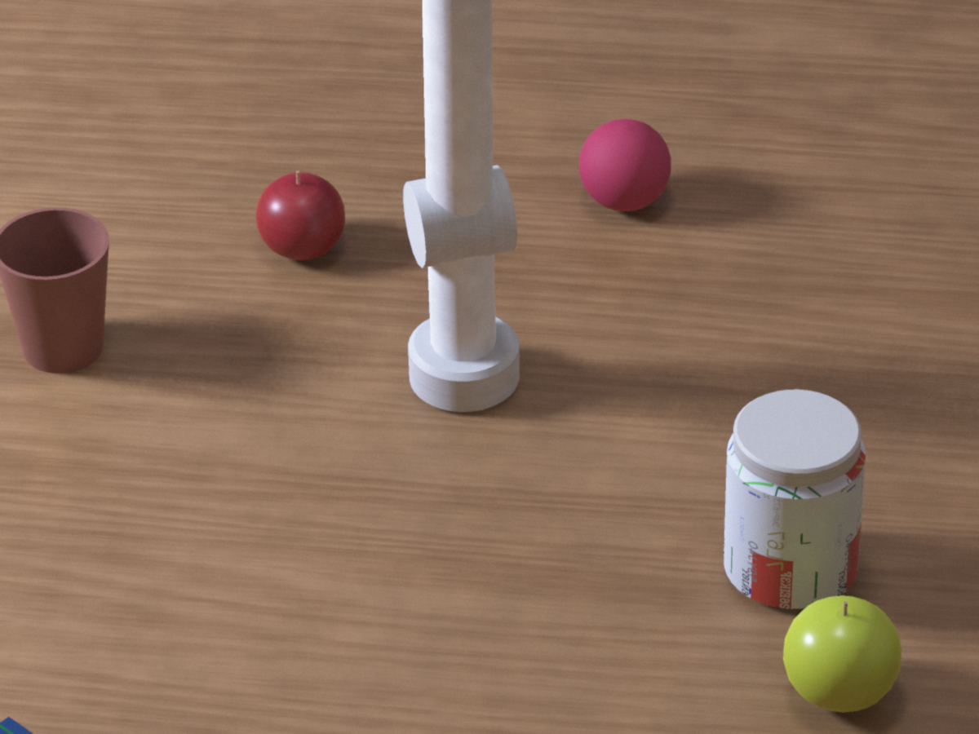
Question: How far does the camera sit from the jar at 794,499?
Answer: about 2.29m

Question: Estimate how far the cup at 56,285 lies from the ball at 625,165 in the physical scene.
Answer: about 0.42m

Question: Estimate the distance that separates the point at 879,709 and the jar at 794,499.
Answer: about 0.14m

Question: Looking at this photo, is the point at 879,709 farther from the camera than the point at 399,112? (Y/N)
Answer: N

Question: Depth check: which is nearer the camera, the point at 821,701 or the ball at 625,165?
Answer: the point at 821,701

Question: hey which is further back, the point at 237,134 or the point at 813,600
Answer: the point at 237,134

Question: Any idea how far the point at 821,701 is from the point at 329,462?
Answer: about 0.40m

